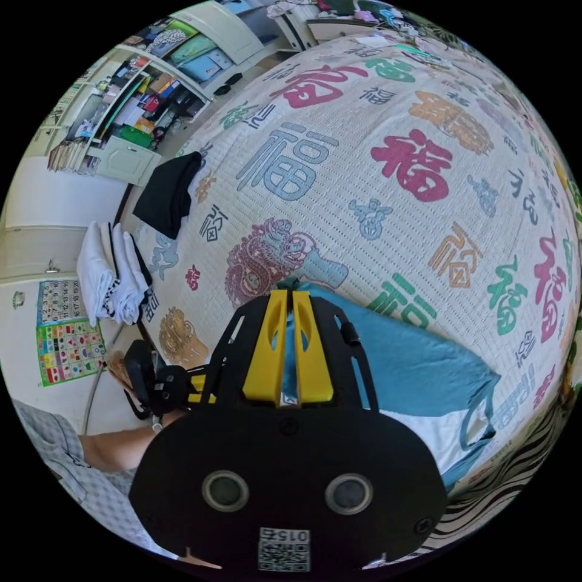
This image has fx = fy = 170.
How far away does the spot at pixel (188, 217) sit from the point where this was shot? 364 millimeters.
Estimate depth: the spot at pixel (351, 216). 243 millimeters.
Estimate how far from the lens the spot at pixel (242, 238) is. 310 millimeters.
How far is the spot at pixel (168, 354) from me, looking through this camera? 436 millimeters.
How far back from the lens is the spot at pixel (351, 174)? 235 millimeters.
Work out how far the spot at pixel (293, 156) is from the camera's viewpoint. 264 millimeters.
